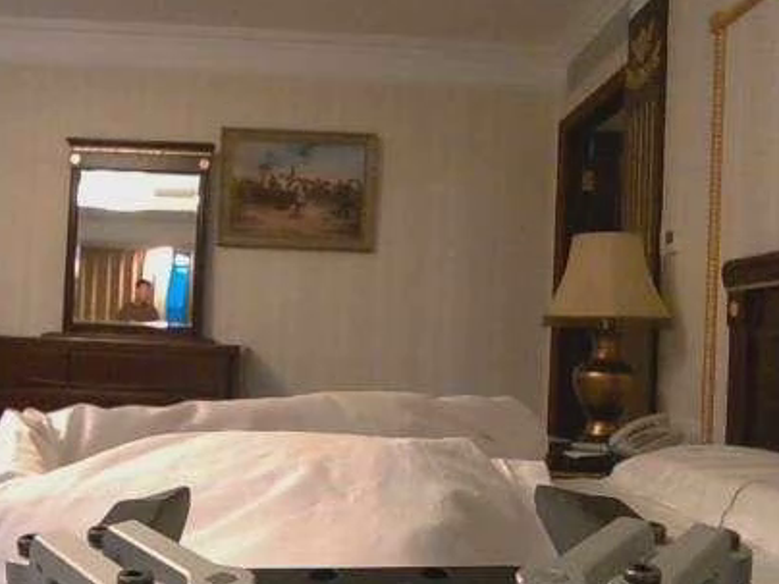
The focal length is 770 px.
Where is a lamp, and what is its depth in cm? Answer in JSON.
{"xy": [604, 290], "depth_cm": 237.9}
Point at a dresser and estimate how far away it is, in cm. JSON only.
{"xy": [56, 371], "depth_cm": 318.9}
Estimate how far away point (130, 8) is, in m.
3.472
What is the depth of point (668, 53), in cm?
259.9
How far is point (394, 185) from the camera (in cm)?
368.6
